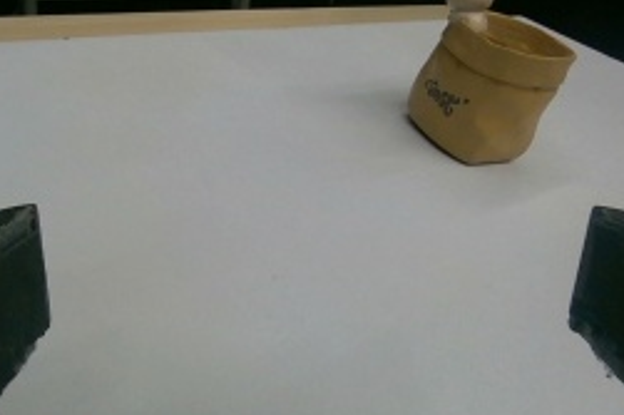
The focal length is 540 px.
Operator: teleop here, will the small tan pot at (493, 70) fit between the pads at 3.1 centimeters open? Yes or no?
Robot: no
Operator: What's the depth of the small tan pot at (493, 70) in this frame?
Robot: 312 millimeters from the camera.
